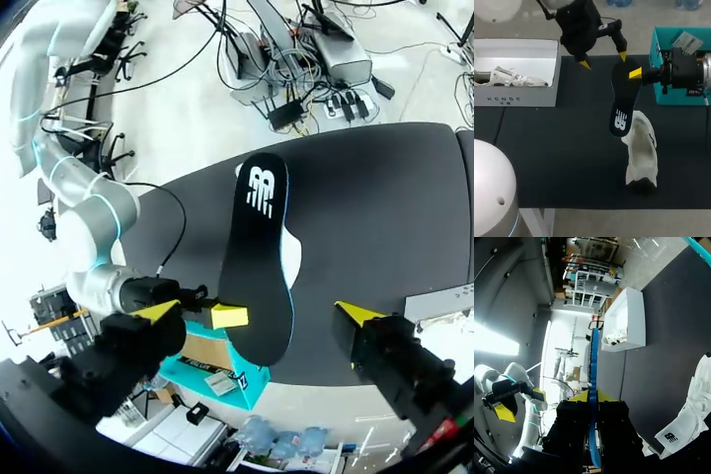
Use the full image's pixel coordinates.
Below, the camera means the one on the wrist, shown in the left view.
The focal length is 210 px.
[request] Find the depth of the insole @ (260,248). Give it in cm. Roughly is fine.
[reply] 22 cm
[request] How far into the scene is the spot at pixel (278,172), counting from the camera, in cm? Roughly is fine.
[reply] 22 cm
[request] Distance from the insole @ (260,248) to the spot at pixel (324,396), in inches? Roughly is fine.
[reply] 77 in
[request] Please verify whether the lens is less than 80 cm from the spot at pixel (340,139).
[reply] yes
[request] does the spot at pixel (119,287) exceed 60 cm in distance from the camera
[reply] no
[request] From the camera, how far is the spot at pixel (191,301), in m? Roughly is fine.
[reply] 0.26 m
